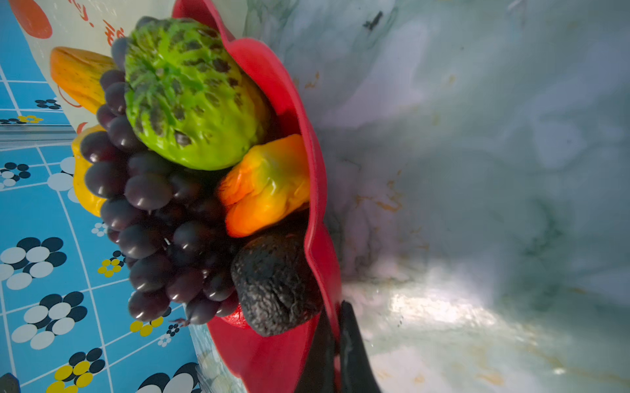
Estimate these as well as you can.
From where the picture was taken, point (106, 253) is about 0.622 meters away.
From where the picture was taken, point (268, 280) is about 0.097 meters away.
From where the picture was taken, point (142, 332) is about 0.638 meters away.
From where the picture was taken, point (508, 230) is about 0.079 meters away.
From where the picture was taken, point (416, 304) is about 0.110 meters away.
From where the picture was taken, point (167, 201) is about 0.112 meters away.
